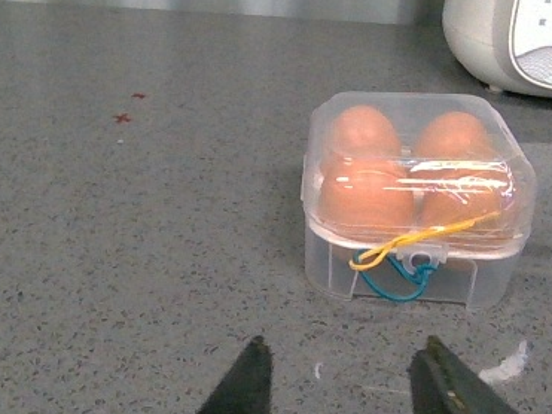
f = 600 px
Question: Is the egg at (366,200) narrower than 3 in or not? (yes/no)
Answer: Yes.

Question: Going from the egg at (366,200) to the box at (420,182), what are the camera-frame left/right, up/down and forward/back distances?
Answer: Right by 0.9 in, up by 0.3 in, back by 0.0 in.

